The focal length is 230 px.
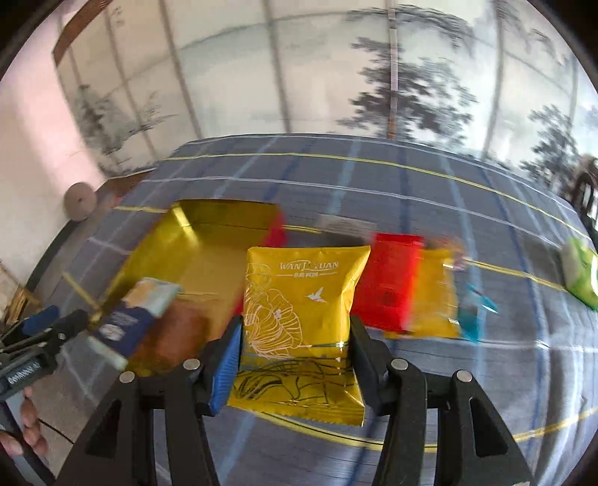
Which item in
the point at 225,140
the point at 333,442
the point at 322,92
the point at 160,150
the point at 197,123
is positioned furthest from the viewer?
the point at 160,150

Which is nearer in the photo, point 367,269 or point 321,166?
point 367,269

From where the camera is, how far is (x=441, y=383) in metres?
0.063

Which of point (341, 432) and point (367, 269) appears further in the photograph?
point (367, 269)

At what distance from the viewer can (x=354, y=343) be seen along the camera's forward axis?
0.093 metres

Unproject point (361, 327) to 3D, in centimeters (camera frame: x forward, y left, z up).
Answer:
(9.9, -3.1, -3.2)

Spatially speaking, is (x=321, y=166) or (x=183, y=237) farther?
(x=321, y=166)

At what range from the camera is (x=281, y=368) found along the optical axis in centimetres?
9.4

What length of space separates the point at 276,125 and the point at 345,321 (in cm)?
111.7

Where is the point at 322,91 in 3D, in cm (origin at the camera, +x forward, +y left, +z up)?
(78.3, -11.9, 70.9)

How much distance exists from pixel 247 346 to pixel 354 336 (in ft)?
0.158

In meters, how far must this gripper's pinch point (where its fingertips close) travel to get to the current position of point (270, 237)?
0.121

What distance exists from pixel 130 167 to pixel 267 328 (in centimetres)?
198.6

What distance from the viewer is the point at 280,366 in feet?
0.308

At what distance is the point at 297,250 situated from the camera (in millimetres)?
126

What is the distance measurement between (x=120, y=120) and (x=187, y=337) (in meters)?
1.734

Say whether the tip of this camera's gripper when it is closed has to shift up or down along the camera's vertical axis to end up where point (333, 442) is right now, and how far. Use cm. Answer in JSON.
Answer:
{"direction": "down", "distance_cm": 11.3}

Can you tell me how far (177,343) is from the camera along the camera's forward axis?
0.192 metres

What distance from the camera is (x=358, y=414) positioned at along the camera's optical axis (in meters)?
0.084

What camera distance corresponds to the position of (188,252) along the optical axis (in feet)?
0.981

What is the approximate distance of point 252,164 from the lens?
0.444 m

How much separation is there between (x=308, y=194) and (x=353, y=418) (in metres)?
0.316

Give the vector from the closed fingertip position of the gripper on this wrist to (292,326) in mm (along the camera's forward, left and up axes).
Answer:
(-29, 2, 6)

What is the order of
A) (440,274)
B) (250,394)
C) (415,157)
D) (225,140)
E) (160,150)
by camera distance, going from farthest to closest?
(160,150) → (225,140) → (415,157) → (440,274) → (250,394)

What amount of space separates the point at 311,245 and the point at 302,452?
0.226m

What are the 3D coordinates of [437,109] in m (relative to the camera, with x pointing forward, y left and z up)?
(0.660, -0.590, 0.613)

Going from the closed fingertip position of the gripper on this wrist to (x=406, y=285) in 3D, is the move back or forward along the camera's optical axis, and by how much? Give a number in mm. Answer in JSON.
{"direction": "forward", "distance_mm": 69}
